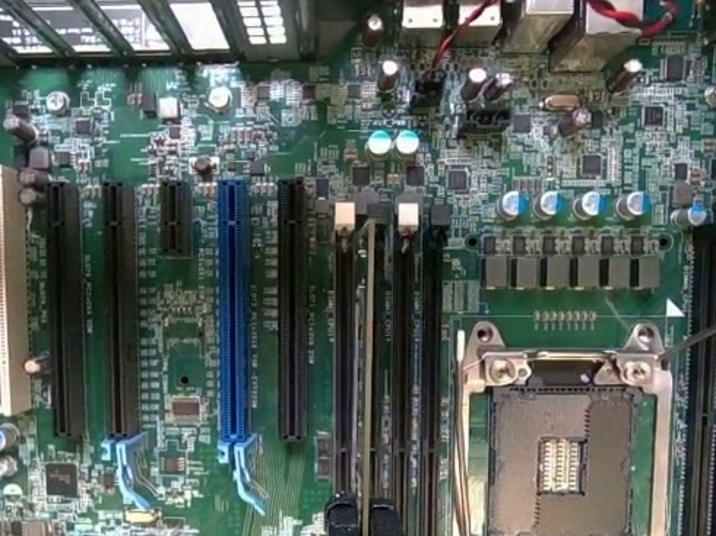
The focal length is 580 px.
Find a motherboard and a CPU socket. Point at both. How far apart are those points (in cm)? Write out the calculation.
Motherboard: at (180, 310), depth ≈ 20.8 cm
CPU socket: at (561, 456), depth ≈ 20.4 cm
Offset in the image plane ≈ 14.6 cm
Depth offset = 20.8 - 20.4 = 0.4 cm
Straight-line distance = sqrt(offset in the image plane^2 + depth offset^2) = sqrt(14.6^2 + 0.4^2) = 14.6 cm
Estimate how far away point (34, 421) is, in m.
0.21
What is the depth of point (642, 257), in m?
0.20
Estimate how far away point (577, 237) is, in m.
0.20
